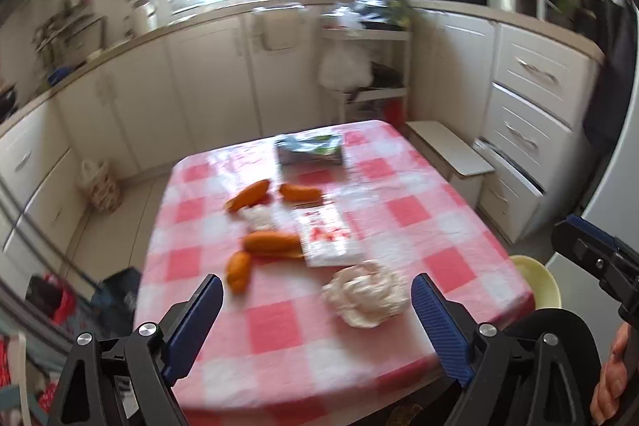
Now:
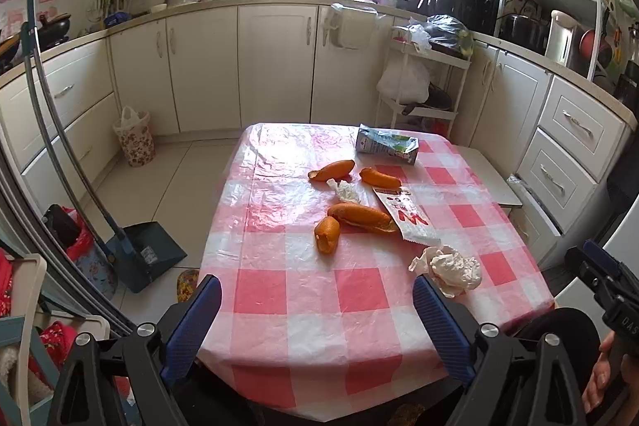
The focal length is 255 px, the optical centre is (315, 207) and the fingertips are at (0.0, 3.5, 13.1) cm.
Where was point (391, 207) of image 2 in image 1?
[306, 226]
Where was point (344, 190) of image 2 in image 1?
[254, 218]
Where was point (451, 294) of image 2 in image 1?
[374, 321]
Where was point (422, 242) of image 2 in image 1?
[337, 263]
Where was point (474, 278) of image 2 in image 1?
[399, 300]
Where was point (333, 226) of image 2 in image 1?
[240, 262]
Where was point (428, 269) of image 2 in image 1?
[341, 298]
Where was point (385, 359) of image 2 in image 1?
[300, 400]
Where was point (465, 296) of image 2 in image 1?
[397, 318]
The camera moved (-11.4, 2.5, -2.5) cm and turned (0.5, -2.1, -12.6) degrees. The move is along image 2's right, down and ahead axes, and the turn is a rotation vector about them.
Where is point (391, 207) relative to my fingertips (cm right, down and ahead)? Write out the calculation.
Same point in image 1: (306, 226)
Lens distortion: small
With the camera's turn undone = (306, 226) rotated by (-0.5, 2.1, 12.6) degrees = (311, 227)
Shift in x = 311 − 391 = -80 px
Pixels from centre = 311 − 315 = -4 px
Depth = (focal length × move right − pixels from centre × move ahead) ÷ shift = (255 × (-11.4) − (-4) × (-2.5)) ÷ (-80) = (-2907 − 10) ÷ (-80) = -2917 ÷ (-80) = 36.5 cm
Right of the camera ≈ 11.3 cm
Down from the camera ≈ 0.1 cm
From the fingertips = (right, down, depth) − fingertips = (11.3, 0.1, 36.5) − (0.0, 3.5, 13.1) = (11.3, -3.4, 23.4) cm
Between the fingers? no
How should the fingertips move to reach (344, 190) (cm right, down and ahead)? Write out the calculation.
Same point in image 1: (254, 218)
Lens distortion: small
With the camera's turn undone = (254, 218) rotated by (-0.5, 2.1, 12.6) degrees = (263, 208)
Shift in x = 263 − 344 = -81 px
Pixels from centre = 263 − 315 = -52 px
Depth = (focal length × move right − pixels from centre × move ahead) ÷ shift = (255 × (-11.4) − (-52) × (-2.5)) ÷ (-81) = (-2907 − 130) ÷ (-81) = -3037 ÷ (-81) = 37.5 cm
Right of the camera = (x − centre x) × depth ÷ focal length = (344 − 315) × 37.5 ÷ 255 = 4.3 cm
Down from the camera = (y − centre y) × depth ÷ focal length = (190 − 207) × 37.5 ÷ 255 = -2.5 cm
From the fingertips = (right, down, depth) − fingertips = (4.3, -2.5, 37.5) − (0.0, 3.5, 13.1) = (4.3, -6.0, 24.4) cm
Between the fingers? no
